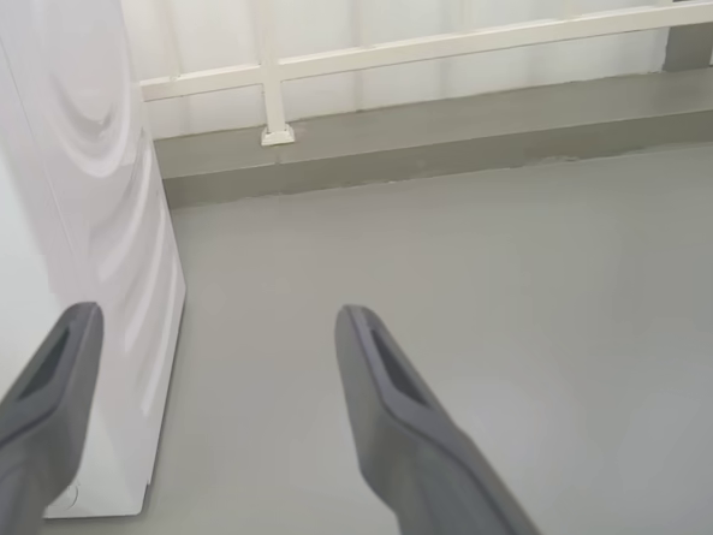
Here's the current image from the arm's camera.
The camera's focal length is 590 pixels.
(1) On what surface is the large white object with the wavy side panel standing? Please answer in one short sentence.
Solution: It is standing on the smooth grey floor.
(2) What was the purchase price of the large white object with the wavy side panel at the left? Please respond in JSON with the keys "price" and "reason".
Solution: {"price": null, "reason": "The purchase price cannot be determined from the photo."}
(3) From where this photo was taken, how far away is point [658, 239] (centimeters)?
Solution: 105.9 cm.
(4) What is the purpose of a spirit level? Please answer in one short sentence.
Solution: A spirit level shows whether a surface is truly horizontal or vertical.
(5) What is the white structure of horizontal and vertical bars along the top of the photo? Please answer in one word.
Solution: Railing
